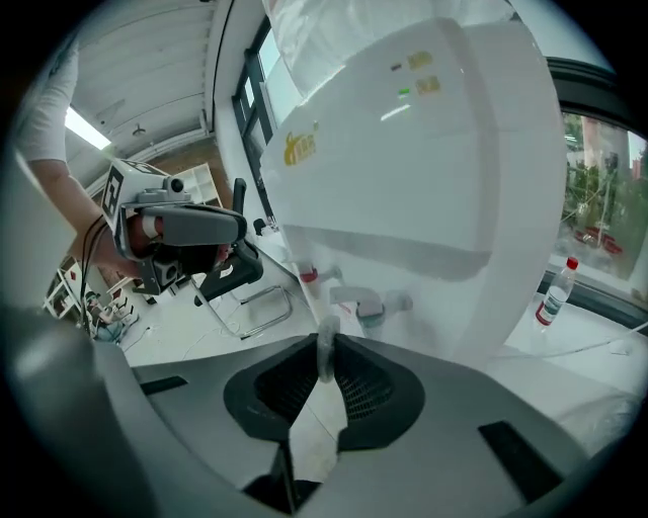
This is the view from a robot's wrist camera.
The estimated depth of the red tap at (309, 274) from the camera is 8.0 in.
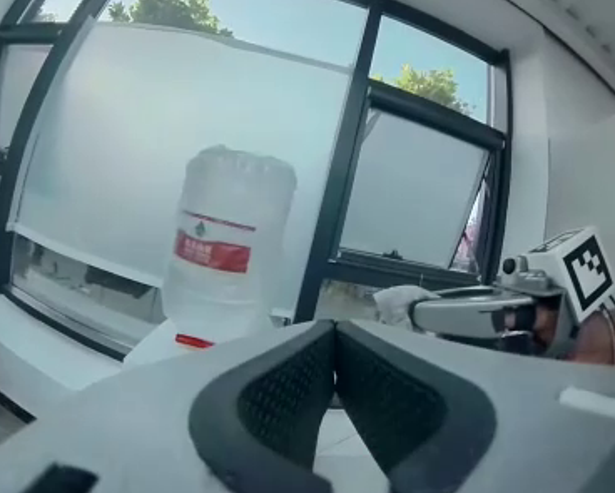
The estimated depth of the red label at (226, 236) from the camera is 19.9 in.
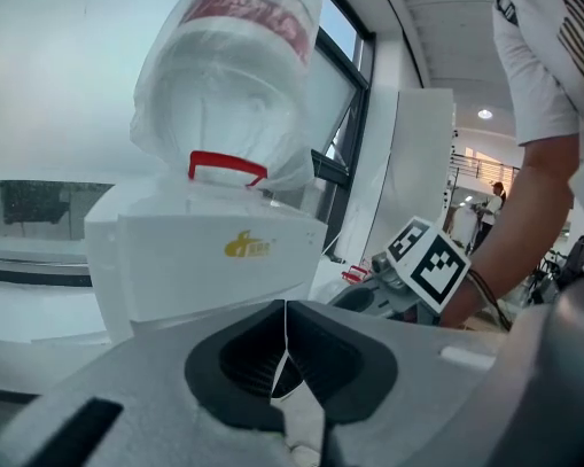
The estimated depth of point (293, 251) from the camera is 9.4 in.
